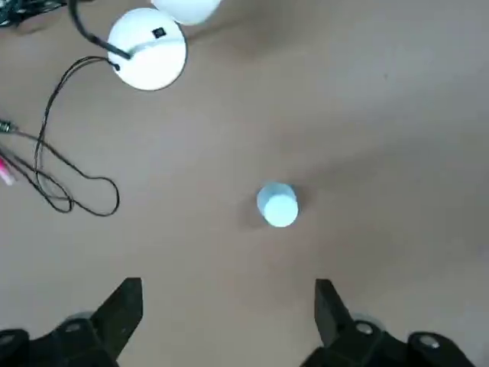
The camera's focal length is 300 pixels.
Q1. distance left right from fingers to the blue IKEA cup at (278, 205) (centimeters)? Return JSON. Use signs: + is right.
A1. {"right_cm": 5.7}

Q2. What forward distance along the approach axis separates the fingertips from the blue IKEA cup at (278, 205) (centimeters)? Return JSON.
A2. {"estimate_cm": 34.2}

